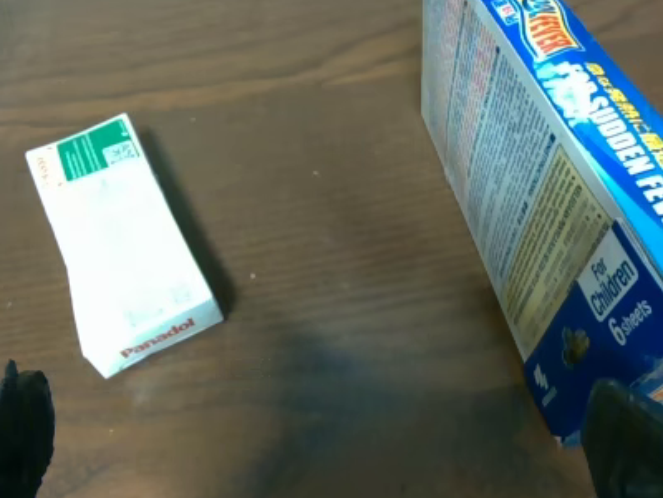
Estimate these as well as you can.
The straight-line distance between the gripper tips and the box near [643, 283] is 7.4 cm.
